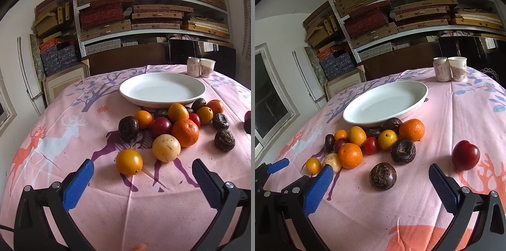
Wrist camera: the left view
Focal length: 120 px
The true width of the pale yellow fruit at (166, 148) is 4.1 centimeters.
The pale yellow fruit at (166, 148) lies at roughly 15.8 centimeters from the camera.
